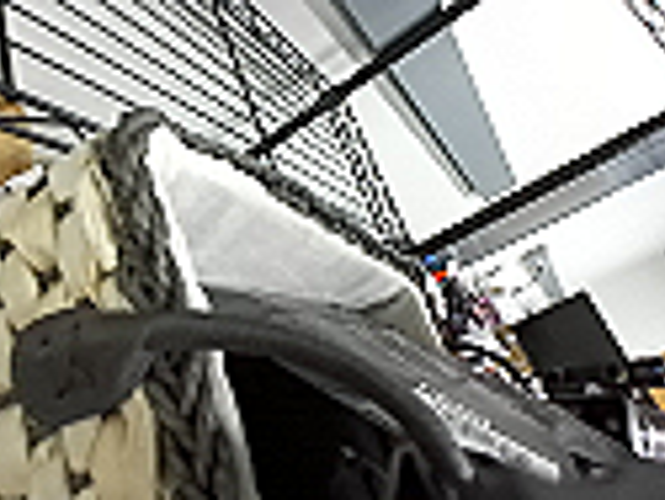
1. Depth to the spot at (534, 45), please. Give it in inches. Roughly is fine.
~37 inches
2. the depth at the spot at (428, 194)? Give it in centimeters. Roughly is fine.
~143 centimeters
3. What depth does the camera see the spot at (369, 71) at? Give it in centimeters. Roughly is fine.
~77 centimeters
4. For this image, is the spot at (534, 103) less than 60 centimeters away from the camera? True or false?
False
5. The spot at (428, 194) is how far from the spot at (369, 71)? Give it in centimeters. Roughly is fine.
~71 centimeters
